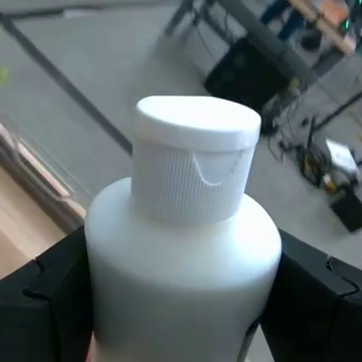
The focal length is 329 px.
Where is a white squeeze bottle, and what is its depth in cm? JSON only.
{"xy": [181, 231], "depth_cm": 7.2}
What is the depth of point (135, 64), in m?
2.25
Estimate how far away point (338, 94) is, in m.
3.55
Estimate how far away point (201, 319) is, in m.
0.07
